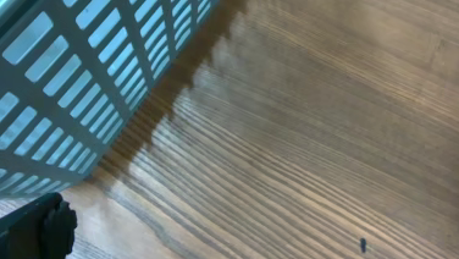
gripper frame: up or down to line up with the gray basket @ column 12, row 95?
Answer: Down
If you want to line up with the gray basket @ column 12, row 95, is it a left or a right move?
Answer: Left
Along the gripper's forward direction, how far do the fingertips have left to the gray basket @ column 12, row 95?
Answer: 10.1 cm
